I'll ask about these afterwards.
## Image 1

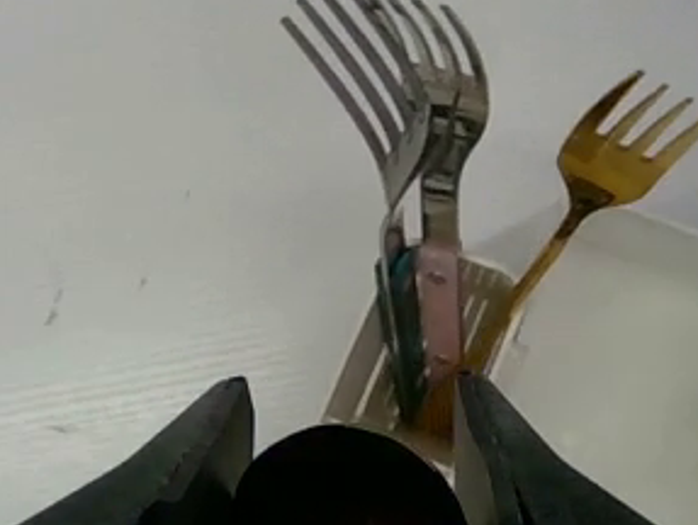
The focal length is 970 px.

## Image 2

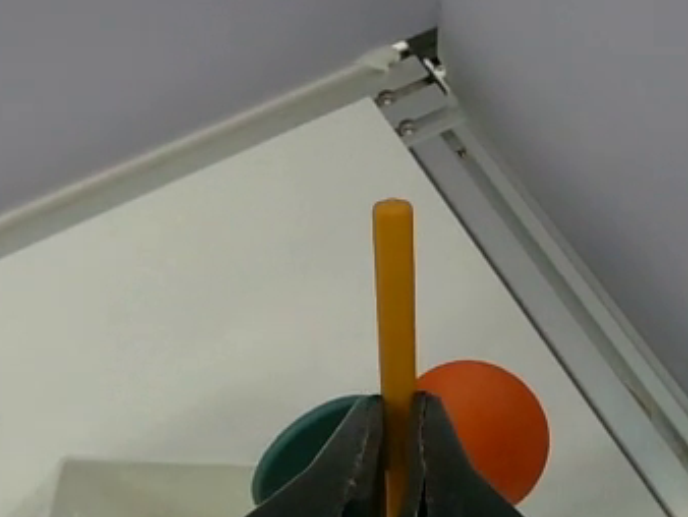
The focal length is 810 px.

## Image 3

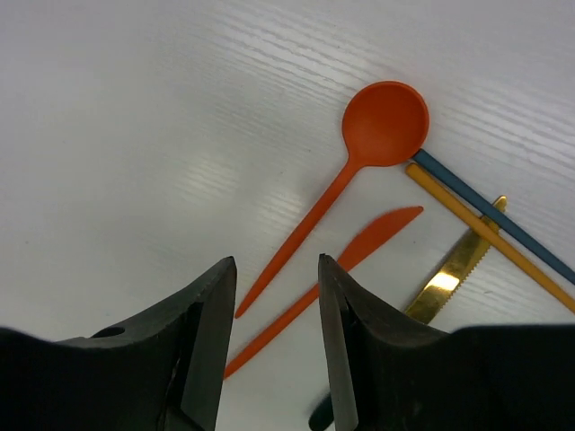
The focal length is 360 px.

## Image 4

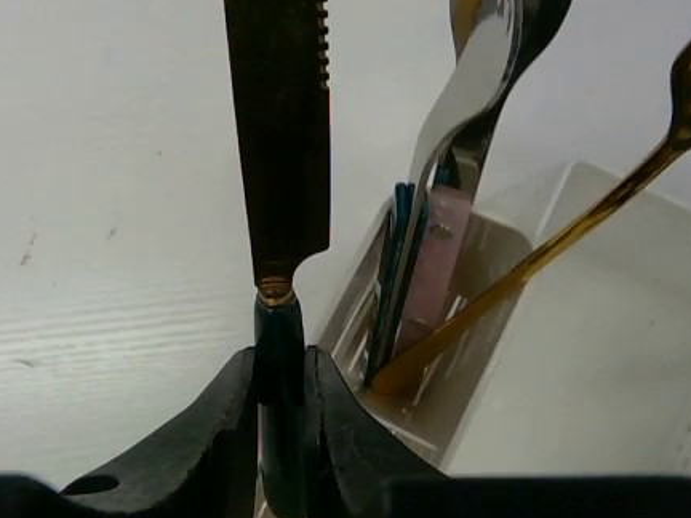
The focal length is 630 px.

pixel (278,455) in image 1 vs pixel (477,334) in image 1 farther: pixel (477,334) in image 1
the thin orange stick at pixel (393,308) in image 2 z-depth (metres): 0.135
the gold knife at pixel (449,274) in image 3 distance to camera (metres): 0.197
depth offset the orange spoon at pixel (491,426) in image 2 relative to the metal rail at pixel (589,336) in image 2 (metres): -0.243
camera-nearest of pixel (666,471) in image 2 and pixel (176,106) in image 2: pixel (666,471) in image 2
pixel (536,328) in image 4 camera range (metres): 0.298
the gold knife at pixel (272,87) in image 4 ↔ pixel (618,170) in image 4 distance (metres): 0.252
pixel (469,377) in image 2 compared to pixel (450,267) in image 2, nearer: pixel (469,377) in image 2
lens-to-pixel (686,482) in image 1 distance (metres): 0.400
